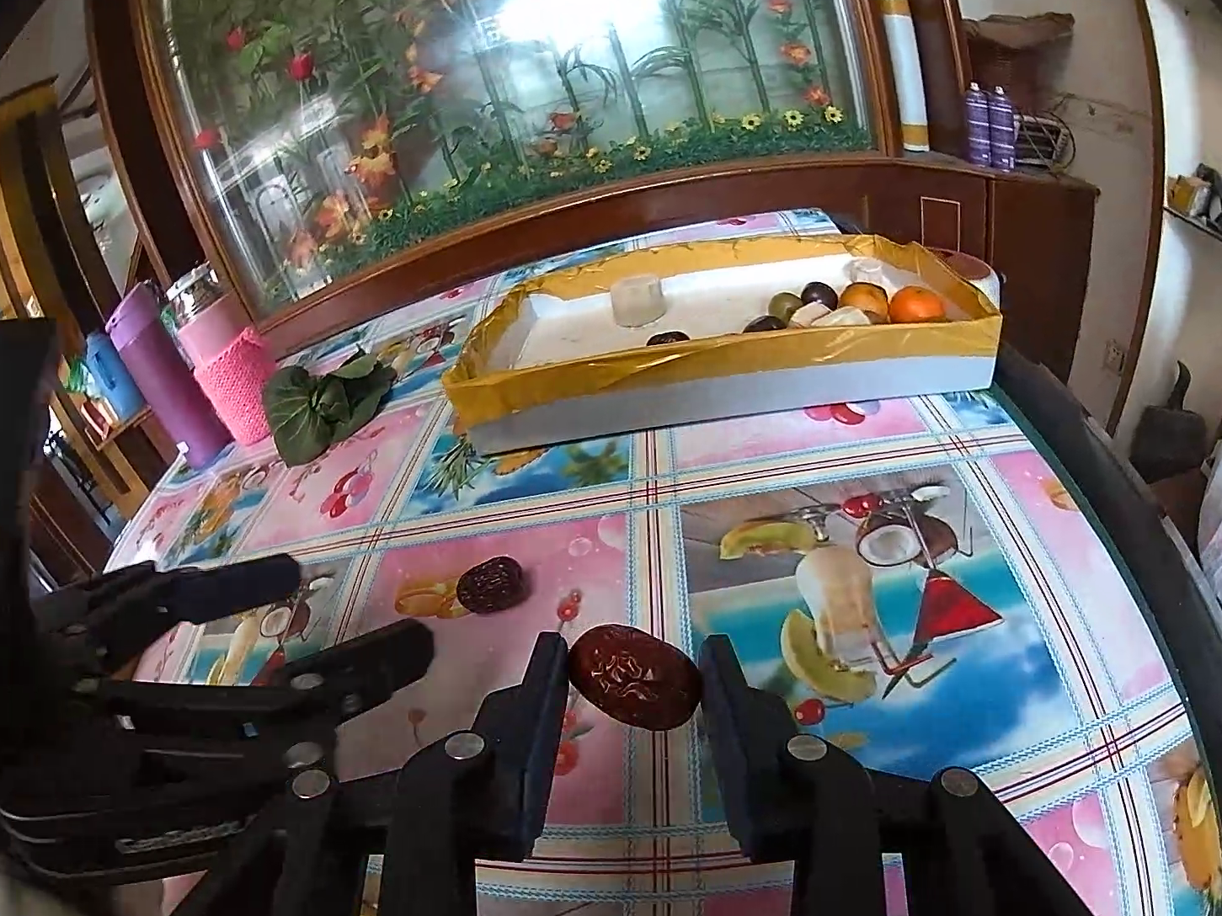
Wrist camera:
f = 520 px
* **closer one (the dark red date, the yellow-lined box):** the dark red date
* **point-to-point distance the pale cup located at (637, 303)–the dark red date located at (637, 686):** 300 mm
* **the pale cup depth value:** 346 mm
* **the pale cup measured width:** 39 mm
